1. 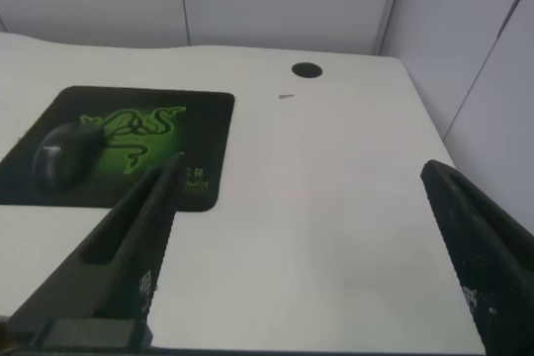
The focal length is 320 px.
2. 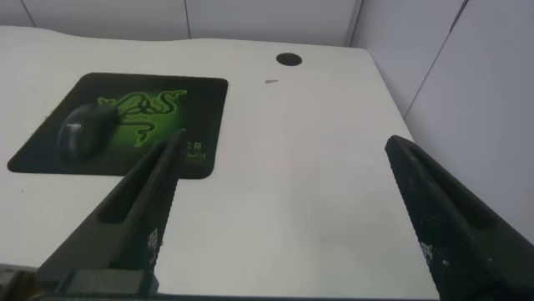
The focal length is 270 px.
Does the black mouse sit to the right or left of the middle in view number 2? left
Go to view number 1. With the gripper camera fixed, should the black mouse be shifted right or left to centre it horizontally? right
